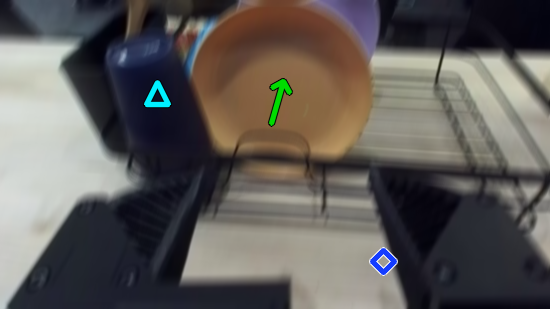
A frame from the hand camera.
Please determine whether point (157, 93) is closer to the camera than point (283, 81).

Yes

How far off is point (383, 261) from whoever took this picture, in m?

~0.324 meters

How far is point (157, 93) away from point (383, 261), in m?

~0.235 meters

